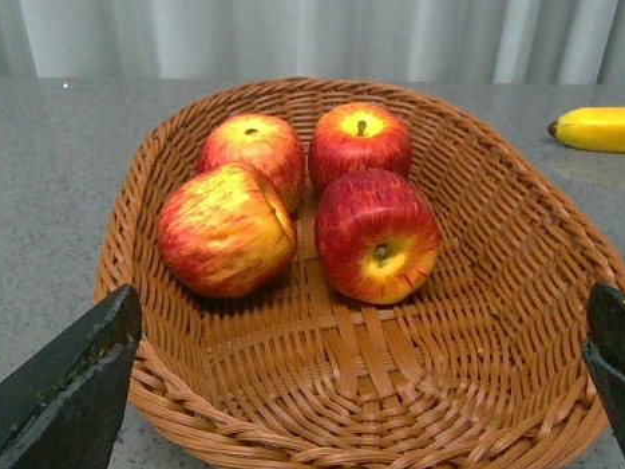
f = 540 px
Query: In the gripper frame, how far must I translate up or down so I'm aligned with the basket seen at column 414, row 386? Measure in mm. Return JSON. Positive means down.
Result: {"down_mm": 138}
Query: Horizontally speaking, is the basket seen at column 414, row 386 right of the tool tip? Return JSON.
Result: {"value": true}
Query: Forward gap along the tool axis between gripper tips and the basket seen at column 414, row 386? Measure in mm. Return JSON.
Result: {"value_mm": 88}
